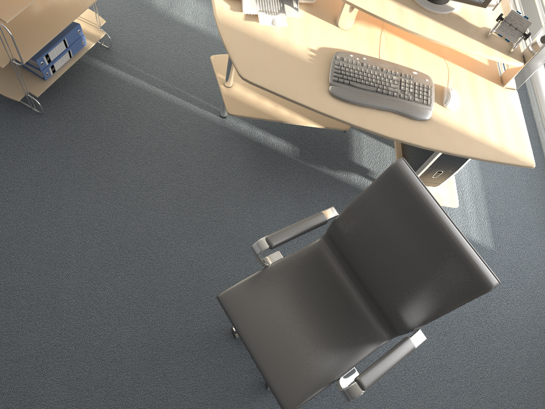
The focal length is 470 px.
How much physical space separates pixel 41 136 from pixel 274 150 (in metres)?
1.24

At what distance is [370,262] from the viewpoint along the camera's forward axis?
1.69 meters

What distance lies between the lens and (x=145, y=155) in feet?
8.29

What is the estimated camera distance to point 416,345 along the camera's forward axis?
1616 millimetres

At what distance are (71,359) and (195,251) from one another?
72 cm

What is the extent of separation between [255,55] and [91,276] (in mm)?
1256

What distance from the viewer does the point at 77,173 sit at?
2411 mm

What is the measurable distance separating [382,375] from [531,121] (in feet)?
7.99

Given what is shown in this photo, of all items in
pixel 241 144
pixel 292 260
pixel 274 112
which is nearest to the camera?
pixel 292 260

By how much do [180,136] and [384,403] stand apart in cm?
171

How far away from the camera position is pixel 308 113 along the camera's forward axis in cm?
250

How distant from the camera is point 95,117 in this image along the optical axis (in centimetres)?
257

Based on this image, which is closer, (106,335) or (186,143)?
(106,335)

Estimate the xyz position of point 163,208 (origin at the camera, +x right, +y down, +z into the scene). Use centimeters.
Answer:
(-56, 2, 242)

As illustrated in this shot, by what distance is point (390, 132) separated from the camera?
6.44ft

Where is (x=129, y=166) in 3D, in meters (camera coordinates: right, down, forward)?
(-0.75, -0.20, 2.48)

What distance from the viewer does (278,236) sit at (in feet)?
5.30

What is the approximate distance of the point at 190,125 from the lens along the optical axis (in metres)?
2.66

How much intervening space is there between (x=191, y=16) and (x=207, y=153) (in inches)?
39.8

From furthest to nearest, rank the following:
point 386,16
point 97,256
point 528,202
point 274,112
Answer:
point 528,202 → point 274,112 → point 97,256 → point 386,16

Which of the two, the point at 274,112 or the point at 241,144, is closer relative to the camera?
the point at 274,112

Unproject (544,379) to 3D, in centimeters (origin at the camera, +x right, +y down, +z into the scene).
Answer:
(139, 90, 241)

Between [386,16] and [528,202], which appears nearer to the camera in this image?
[386,16]
